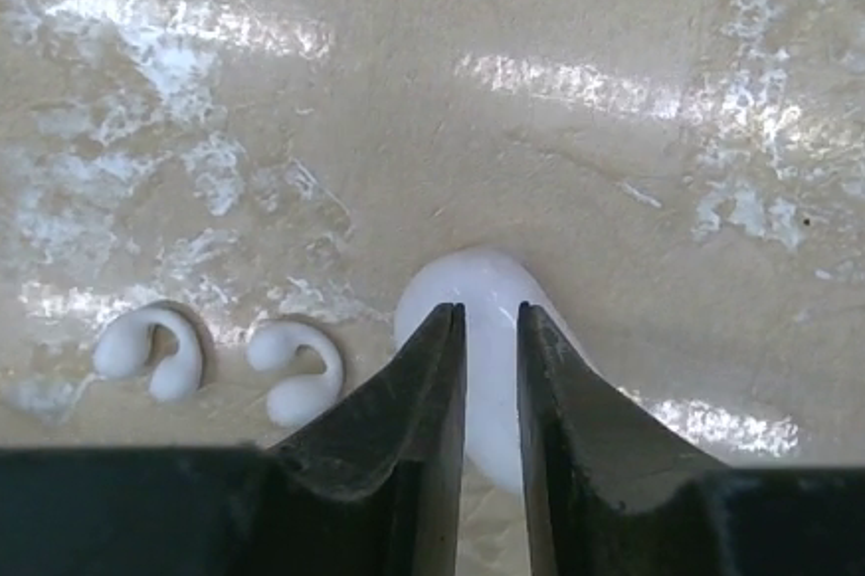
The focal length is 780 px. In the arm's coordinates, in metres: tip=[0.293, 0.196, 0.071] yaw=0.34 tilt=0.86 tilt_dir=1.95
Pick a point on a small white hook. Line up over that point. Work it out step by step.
Small white hook: pixel (303, 394)
Where the gripper would land: (499, 298)
Offset right in the image ≈ -0.052 m
Offset up in the image ≈ -0.026 m
Image right, in the arm's axes = (cos(yaw), sin(yaw)) = (cos(0.34), sin(0.34)) = (0.943, 0.333)
Image up, in the arm's axes = (-sin(yaw), cos(yaw)) = (-0.333, 0.943)
Move = offset right · image right + offset up · image up = -0.052 · (0.943, 0.333) + (-0.026) · (-0.333, 0.943) = (-0.040, -0.042) m
Target = tip + move = (0.293, 0.196) + (-0.040, -0.042) = (0.253, 0.154) m
Distance to move = √((-0.040)² + (-0.042)²) = 0.058 m
Lined up already (within 0.02 m)? 0.058 ≥ 0.02, so no
